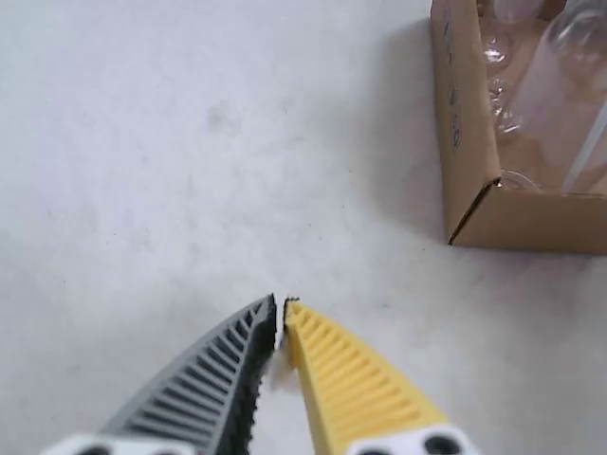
Pixel (213,407) lies at roughly 8.8 centimetres from the camera.
Pixel (59,257) lies at roughly 18.7 centimetres from the camera.
Measured from the camera, the box at (469,180) is 15.7 centimetres away.
Taking depth into account, pixel (493,33) and the box at (469,180) are 11.2 centimetres apart.
Pixel (516,197) and pixel (432,37) differ in depth, and the closer of them is pixel (516,197).
Pixel (493,33) has a depth from the camera of 22.2 centimetres.
Relative to the camera, pixel (216,407) sits at a depth of 8.8 centimetres.
